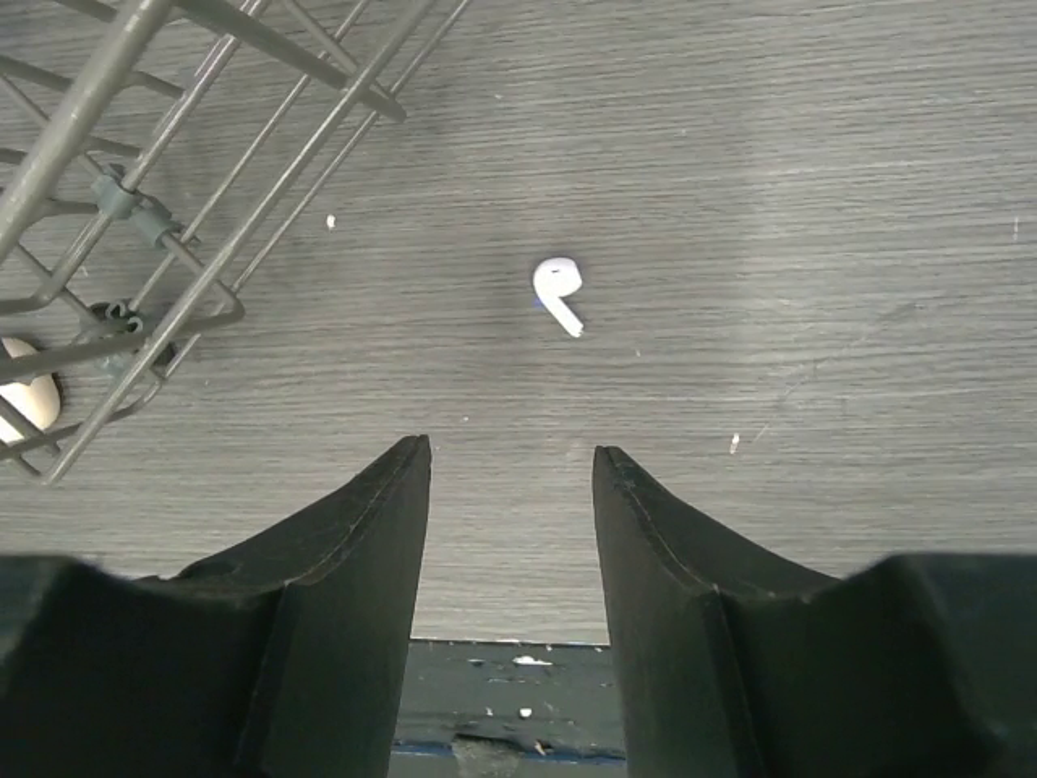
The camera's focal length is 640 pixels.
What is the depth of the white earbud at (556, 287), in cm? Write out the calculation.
Actual size: about 2.4 cm
Edge pixels: (556, 258), (558, 319)
Size in the image = sqrt((558 - 556)^2 + (319 - 258)^2) = 61 px
Distance from the camera = focal length * actual size / size in the image = 640 * 2.4 / 61 = 25.2 cm
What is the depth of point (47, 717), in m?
0.036
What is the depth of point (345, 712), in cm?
8.3
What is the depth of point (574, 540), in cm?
27.4
